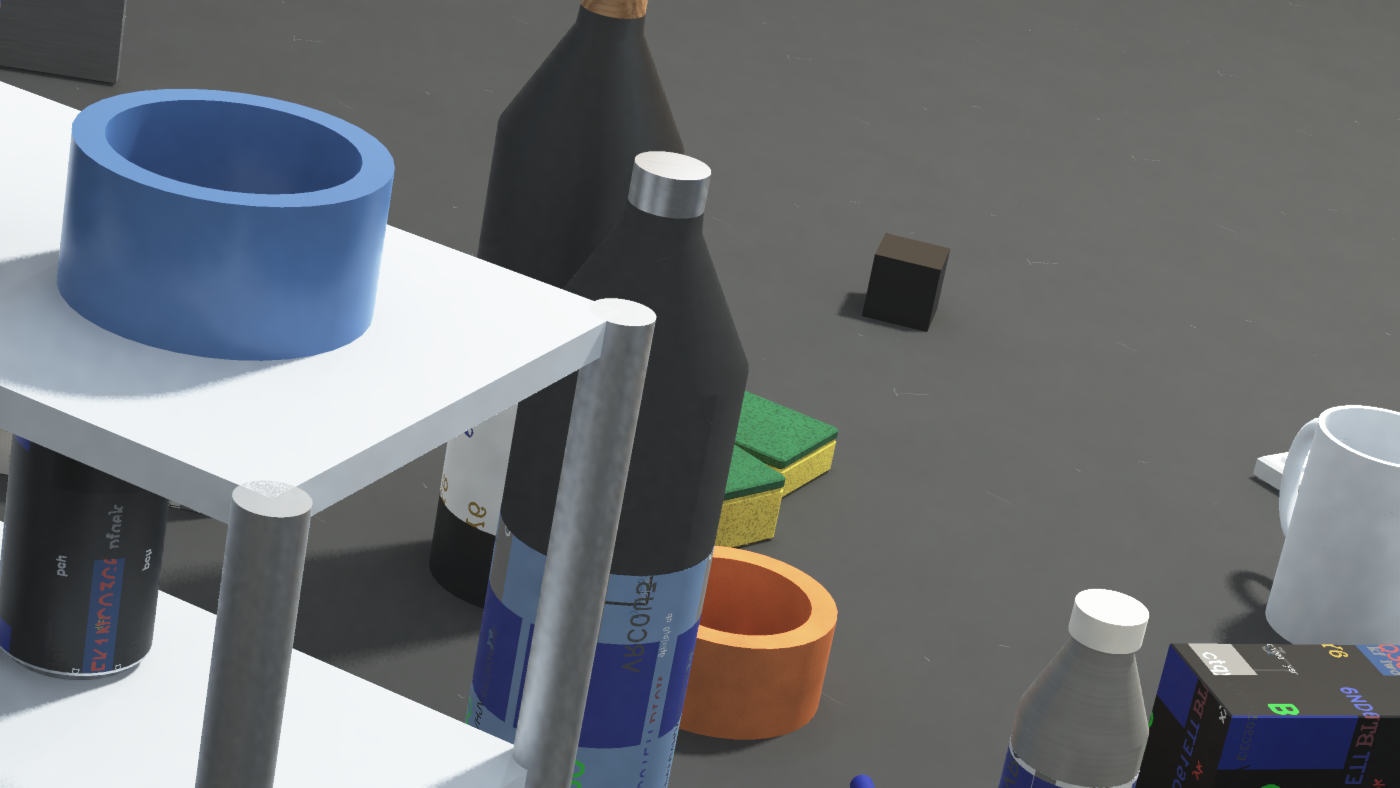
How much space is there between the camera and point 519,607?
1.26 metres

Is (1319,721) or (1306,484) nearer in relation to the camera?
(1319,721)

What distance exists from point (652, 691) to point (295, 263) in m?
0.41

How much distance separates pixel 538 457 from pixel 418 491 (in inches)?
15.89

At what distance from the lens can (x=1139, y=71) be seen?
256.1cm

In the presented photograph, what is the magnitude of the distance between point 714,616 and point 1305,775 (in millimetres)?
293

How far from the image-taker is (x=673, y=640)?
4.169 ft

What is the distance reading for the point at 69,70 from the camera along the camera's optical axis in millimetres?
2102

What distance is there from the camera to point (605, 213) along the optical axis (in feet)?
4.75

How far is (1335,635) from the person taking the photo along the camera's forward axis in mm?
1634

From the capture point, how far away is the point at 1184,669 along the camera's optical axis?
1434 mm

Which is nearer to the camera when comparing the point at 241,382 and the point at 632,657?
the point at 241,382

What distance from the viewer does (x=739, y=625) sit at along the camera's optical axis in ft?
5.01

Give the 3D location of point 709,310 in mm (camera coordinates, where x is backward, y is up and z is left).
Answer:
(-1226, 32, -4)

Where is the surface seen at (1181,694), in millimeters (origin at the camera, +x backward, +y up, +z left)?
(-1435, -136, -218)

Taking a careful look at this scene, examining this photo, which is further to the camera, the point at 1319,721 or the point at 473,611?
the point at 473,611

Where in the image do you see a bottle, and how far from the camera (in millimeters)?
(655, 499), 1232 millimeters

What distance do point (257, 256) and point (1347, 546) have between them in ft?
2.81
